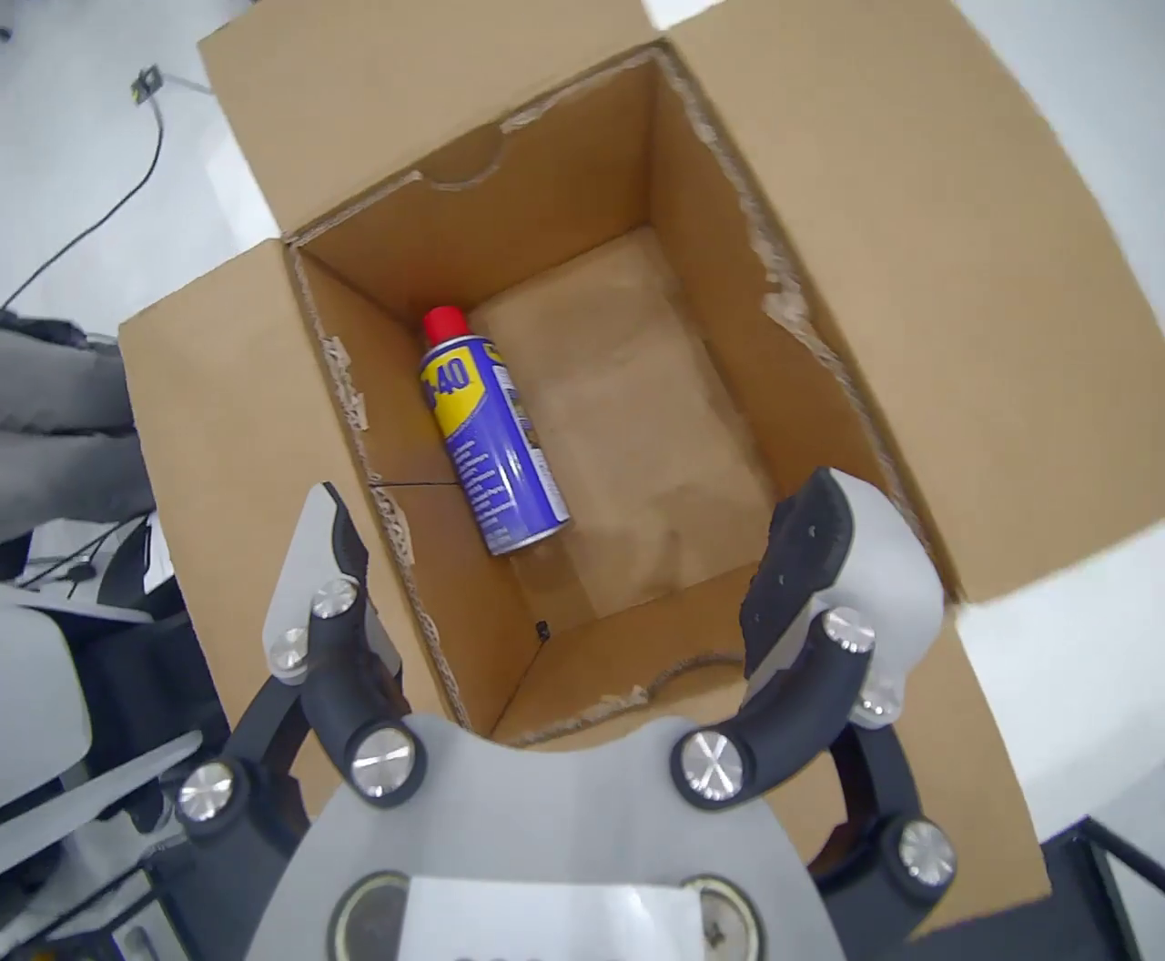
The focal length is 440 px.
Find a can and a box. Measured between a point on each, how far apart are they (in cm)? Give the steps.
Can: pixel (491, 447), depth ≈ 30.9 cm
Box: pixel (820, 228), depth ≈ 18.7 cm
Gap in the image plane ≈ 19.4 cm
Depth gap = 30.9 - 18.7 = 12.2 cm
Total distance = sqrt(gap in the image plane^2 + depth gap^2) = sqrt(19.4^2 + 12.2^2) = 22.9 cm
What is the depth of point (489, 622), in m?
0.283
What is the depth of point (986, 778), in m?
0.164
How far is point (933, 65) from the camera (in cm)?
17.8
